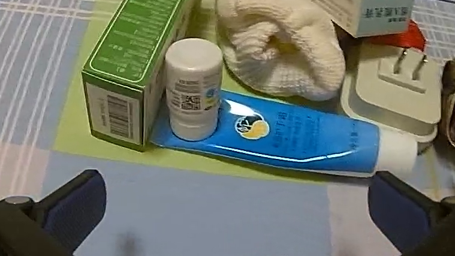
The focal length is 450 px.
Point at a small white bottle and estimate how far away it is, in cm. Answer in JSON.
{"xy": [192, 60], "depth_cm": 20.6}
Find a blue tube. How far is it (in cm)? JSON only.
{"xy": [258, 130], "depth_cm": 24.0}
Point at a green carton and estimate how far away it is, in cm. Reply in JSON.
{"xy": [122, 74], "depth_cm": 19.0}
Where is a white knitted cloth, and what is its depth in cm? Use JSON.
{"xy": [279, 41], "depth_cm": 24.3}
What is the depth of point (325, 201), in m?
0.228
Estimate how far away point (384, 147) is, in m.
0.222
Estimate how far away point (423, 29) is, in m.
0.328
